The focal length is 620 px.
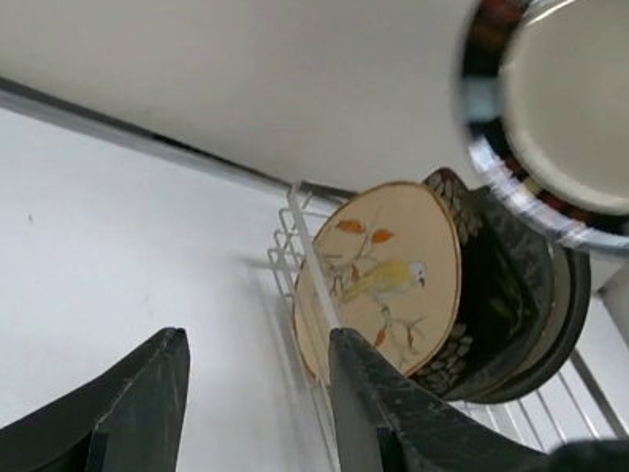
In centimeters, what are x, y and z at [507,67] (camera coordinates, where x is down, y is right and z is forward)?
(-10.6, 12.1, 40.3)

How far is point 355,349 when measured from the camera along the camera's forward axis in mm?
125

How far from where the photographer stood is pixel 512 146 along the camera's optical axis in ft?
1.29

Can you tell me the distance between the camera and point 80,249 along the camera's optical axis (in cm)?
56.6

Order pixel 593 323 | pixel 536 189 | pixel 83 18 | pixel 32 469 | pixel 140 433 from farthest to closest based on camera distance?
1. pixel 593 323
2. pixel 83 18
3. pixel 536 189
4. pixel 140 433
5. pixel 32 469

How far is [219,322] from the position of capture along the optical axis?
0.59 m

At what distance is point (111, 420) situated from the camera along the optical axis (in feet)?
0.28

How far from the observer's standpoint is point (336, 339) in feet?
0.43

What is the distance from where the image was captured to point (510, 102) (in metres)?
0.40

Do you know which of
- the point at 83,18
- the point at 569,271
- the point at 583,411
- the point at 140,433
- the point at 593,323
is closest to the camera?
the point at 140,433

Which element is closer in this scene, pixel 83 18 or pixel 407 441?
pixel 407 441

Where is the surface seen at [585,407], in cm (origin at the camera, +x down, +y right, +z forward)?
(22.0, 34.5, 79.4)

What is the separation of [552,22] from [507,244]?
0.18 metres

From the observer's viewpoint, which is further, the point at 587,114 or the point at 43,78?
the point at 43,78

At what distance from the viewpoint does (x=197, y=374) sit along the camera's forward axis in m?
0.54

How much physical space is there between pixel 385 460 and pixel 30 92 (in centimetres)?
72.2

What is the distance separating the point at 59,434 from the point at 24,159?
597mm

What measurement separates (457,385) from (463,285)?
8.6 cm

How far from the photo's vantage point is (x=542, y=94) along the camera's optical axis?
403 millimetres

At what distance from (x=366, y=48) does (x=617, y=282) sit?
25.45 inches

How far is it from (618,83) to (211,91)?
0.45 metres

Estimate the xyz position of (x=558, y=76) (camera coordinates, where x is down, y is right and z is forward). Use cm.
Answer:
(-10.0, 15.3, 40.4)
